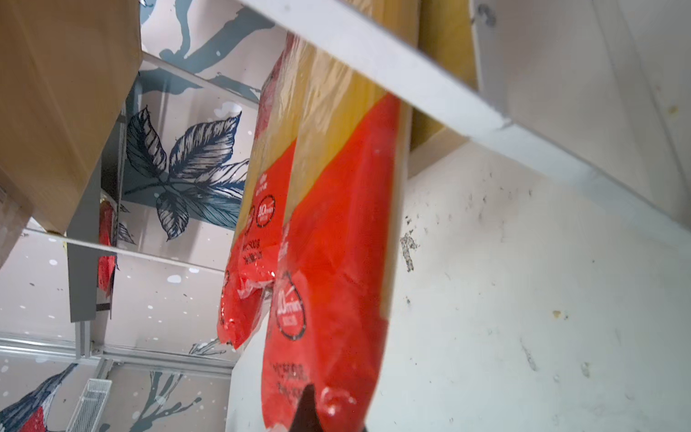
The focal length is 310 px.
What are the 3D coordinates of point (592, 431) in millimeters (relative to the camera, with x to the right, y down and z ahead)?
(135, 112, 176)

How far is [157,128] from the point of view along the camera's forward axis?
50.0cm

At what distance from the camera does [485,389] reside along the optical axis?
0.767ft

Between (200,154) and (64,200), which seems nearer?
(64,200)

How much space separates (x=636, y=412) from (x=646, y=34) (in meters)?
0.212

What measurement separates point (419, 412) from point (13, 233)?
343mm

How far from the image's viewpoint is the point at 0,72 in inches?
5.30

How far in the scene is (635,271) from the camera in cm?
18.1

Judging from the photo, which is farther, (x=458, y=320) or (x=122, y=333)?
(x=122, y=333)

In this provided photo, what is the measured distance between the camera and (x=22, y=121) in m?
0.158

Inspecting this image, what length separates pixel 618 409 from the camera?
17.0cm

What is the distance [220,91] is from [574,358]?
50.9 cm

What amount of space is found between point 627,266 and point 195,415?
105.7 cm

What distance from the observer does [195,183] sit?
0.573 metres

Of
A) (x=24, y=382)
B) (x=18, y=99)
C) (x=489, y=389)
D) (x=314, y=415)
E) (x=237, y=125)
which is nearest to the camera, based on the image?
(x=314, y=415)

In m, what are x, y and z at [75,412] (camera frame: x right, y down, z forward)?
(-0.649, 0.441, 0.687)

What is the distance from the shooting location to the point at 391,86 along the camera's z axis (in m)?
0.083

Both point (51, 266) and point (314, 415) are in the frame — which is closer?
point (314, 415)

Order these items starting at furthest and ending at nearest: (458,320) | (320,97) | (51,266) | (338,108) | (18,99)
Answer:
(51,266)
(458,320)
(18,99)
(320,97)
(338,108)

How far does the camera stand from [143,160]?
1.742 feet

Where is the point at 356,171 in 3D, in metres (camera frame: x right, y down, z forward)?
(0.003, -0.012, 0.091)

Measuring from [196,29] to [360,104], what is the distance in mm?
435

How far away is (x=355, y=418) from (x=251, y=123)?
1.690 ft
